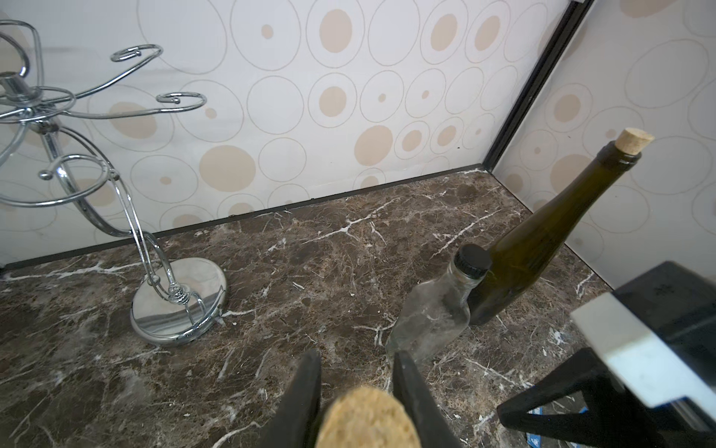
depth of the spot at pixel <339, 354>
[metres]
0.406 metres.
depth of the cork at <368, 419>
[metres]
0.063 metres.
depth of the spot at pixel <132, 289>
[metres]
0.439 metres.
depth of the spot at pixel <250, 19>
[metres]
0.370 metres.
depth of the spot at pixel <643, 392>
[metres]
0.094 metres.
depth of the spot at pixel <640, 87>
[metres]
0.494 metres.
